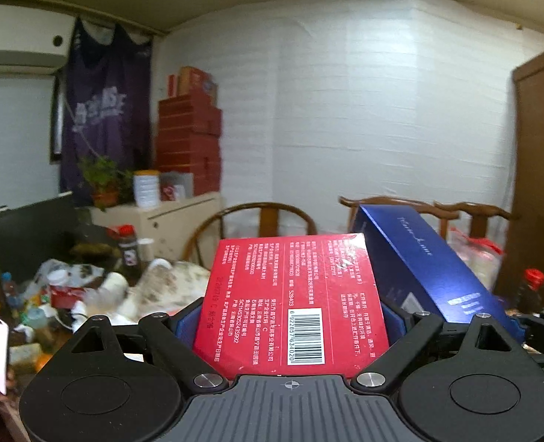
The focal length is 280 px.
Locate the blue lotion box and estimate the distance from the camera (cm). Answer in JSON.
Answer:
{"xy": [426, 266], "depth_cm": 17.7}

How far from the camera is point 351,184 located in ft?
4.630

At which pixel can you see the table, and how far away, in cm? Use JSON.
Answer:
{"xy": [160, 289], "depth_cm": 64.6}

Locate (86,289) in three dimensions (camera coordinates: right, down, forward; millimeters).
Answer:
(-503, 178, 605)

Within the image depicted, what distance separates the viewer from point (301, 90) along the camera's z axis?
1414 millimetres

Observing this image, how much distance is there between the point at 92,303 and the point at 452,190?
1604mm

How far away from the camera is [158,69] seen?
1.658 m

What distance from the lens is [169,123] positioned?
1.371 meters

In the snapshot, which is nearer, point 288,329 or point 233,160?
point 288,329

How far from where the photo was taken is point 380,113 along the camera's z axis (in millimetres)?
1266

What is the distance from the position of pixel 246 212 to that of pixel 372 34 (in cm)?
127.3

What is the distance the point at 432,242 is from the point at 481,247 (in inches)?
16.37

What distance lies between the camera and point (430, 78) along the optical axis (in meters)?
1.128

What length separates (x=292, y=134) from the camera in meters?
1.499

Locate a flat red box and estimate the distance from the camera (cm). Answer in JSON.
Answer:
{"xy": [293, 300], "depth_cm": 12.1}

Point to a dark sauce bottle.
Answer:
(531, 289)

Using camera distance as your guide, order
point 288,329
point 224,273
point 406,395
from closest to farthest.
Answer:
1. point 406,395
2. point 288,329
3. point 224,273

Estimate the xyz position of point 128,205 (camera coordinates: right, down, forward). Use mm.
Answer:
(-701, -79, 1214)

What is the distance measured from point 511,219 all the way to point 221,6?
209.8 centimetres

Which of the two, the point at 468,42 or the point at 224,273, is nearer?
the point at 224,273

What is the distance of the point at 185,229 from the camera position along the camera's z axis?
1343 millimetres
